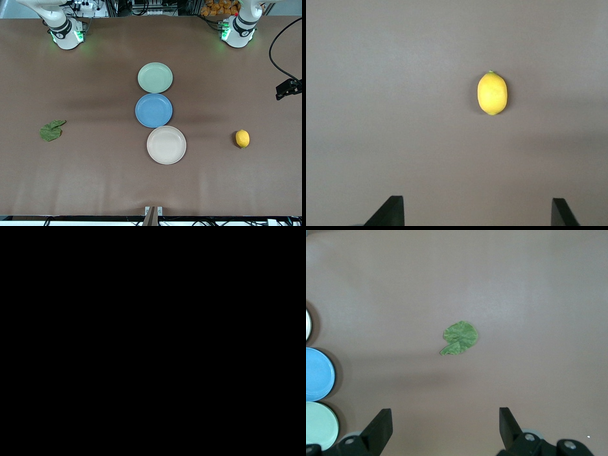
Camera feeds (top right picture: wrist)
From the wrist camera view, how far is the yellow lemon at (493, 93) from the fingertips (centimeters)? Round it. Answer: 36 cm
